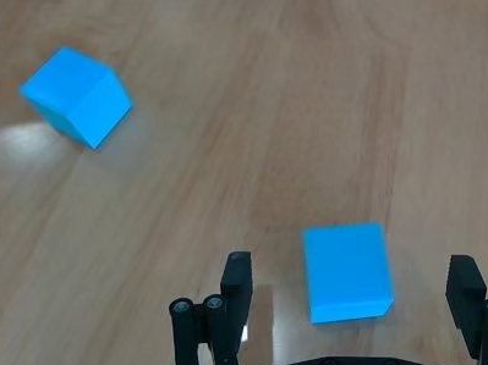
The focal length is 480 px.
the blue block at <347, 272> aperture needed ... 0.030 m.
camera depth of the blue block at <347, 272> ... 0.176 m.
